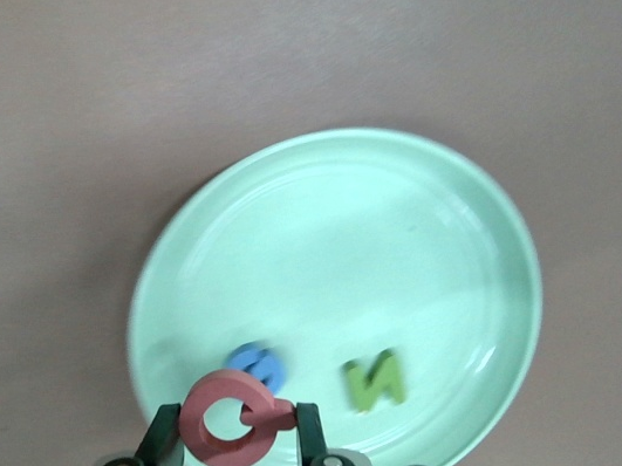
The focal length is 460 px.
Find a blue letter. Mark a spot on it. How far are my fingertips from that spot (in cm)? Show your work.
Where the fingertips would meet: at (237, 426), depth ~ 16.4 cm
Blue letter: at (255, 358), depth ~ 23.0 cm
Ahead = object depth - fingertip depth = 23.0 - 16.4 = 6.6 cm
Right of the fingertips ~ 0.5 cm
Down from the fingertips ~ -1.1 cm
Total distance = sqrt(ahead**2 + right**2 + down**2) = sqrt(6.6**2 + 0.5**2 + (-1.1)**2) = 6.7 cm
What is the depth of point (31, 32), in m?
0.186
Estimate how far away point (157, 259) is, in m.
0.193
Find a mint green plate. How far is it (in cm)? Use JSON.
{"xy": [360, 247], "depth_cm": 22.6}
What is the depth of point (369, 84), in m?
0.208
